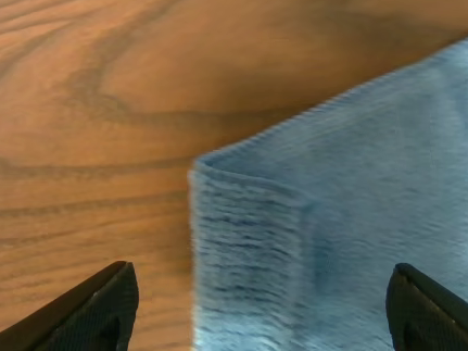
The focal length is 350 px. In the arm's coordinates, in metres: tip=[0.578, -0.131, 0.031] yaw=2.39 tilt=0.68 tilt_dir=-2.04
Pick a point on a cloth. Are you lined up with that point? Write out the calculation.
Cloth: at (433, 173)
Spot straight below the gripper: (275, 267)
Gap right in the image ≈ 0.054 m
Gap up in the image ≈ 0.033 m
Image right, in the arm's axes = (cos(yaw), sin(yaw)) = (cos(2.39), sin(2.39)) = (-0.731, 0.683)
Image up, in the arm's axes = (-sin(yaw), cos(yaw)) = (-0.683, -0.731)
Move = gap right × image right + gap up × image up = 0.054 × (-0.731, 0.683) + 0.033 × (-0.683, -0.731) = (-0.062, 0.013) m
New position = tip + move = (0.578, -0.131) + (-0.062, 0.013) = (0.516, -0.118) m
Length of the move = √((-0.062)² + 0.013²) = 0.063 m
Lined up (within 0.02 m)? 0.063 ≥ 0.02, so no
